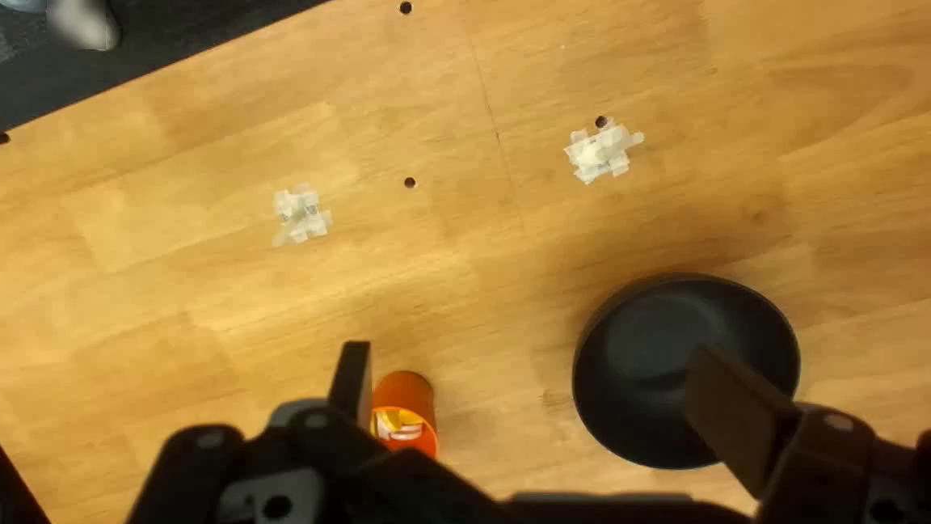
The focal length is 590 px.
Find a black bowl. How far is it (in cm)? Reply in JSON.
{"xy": [648, 355], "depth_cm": 52.6}
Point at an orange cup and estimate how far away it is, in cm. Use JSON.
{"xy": [404, 387], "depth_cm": 53.4}
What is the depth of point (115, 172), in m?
0.53
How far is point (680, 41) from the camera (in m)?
0.44
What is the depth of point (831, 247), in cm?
48.4
